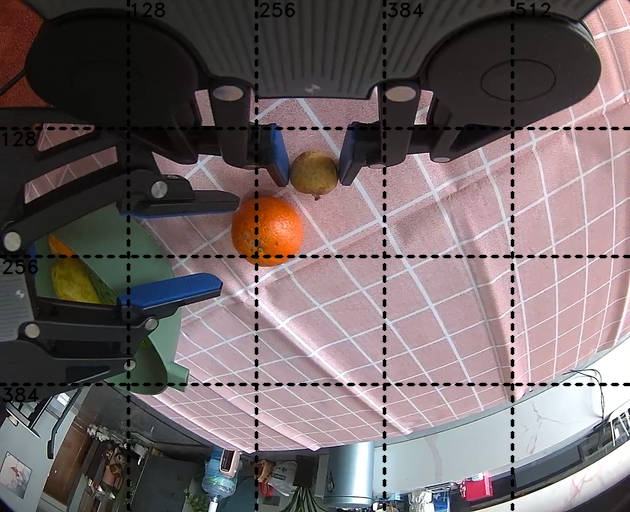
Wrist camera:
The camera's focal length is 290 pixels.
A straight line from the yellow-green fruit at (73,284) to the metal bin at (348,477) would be 150 cm long.
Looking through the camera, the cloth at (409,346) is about 25 cm away.
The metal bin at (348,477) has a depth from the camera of 113 cm.
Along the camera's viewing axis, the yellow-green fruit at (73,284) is 19 cm out.
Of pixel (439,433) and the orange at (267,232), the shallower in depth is the orange at (267,232).
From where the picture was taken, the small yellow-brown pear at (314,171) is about 15 cm away.
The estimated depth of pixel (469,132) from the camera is 8 cm.
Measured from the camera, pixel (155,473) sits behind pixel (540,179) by 200 cm.
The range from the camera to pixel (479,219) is 17 cm.
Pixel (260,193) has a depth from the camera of 19 cm.
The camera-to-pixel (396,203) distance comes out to 18 cm.
